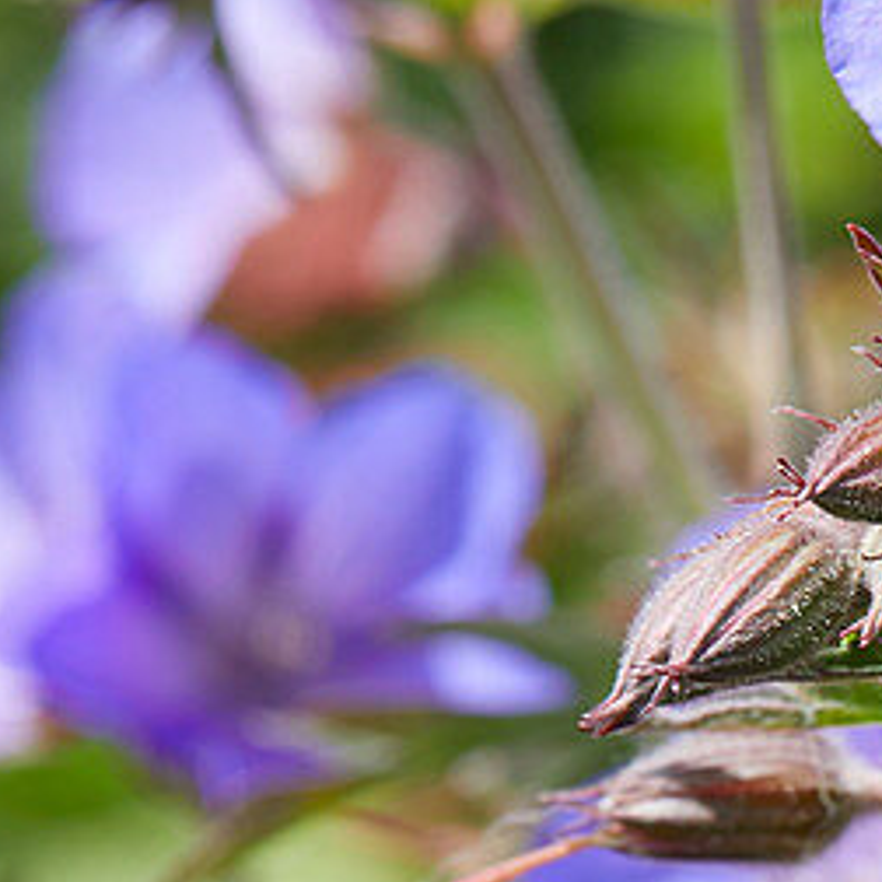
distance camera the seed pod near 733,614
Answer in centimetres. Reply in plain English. I'd estimate 25.2 cm.
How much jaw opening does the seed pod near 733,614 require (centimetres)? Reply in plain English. Roughly 0.7 cm.
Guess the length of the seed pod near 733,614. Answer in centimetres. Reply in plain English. 1.3 cm or so.
